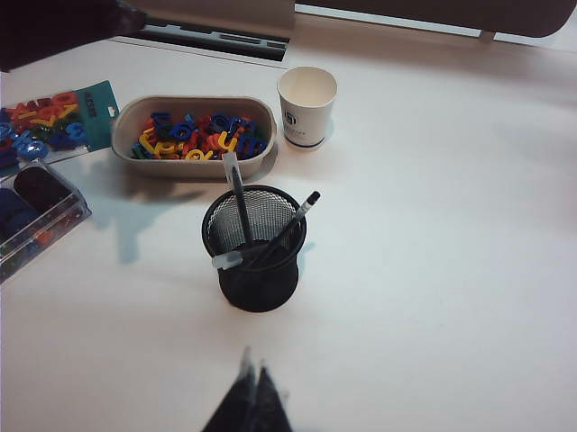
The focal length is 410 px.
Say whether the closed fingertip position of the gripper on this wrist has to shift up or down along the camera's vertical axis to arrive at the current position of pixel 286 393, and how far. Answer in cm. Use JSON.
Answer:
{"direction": "down", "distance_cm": 12.5}

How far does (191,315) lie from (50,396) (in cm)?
13.7

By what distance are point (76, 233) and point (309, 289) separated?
0.267 metres

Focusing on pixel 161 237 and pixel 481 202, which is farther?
pixel 481 202

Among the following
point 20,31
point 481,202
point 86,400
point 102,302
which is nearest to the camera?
point 20,31

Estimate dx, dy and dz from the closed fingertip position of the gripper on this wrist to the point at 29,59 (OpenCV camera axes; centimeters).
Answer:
(-14.0, -12.5, 13.6)

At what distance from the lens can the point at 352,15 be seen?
719mm

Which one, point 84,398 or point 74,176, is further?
point 74,176

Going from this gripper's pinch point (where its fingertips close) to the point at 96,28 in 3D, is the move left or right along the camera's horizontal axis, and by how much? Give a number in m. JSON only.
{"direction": "left", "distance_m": 0.108}

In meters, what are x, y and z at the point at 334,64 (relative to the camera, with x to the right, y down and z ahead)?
(0.064, -0.236, 0.643)

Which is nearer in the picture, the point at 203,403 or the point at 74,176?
the point at 203,403

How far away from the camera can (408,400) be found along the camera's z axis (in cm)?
37.1

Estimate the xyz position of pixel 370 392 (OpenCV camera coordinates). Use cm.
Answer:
(6.9, 16.2, 37.3)

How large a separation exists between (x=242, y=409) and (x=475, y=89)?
2.124ft

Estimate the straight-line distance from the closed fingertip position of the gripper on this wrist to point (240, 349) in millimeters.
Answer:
313

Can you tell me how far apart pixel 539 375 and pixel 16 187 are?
56.4cm

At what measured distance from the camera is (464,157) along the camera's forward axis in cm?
53.9

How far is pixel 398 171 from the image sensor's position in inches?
20.58

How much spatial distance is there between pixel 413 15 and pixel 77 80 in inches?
21.04

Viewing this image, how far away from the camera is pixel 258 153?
0.506 meters

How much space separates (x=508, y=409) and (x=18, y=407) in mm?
433

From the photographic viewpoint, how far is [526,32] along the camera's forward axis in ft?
2.156

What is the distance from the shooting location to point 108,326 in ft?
1.317

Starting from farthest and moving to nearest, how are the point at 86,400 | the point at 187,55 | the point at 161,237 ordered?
the point at 187,55 → the point at 161,237 → the point at 86,400

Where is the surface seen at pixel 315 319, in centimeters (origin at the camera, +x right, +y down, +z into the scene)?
(2.1, 10.5, 41.0)

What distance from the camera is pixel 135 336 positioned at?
0.397 meters

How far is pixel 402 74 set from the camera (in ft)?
2.079
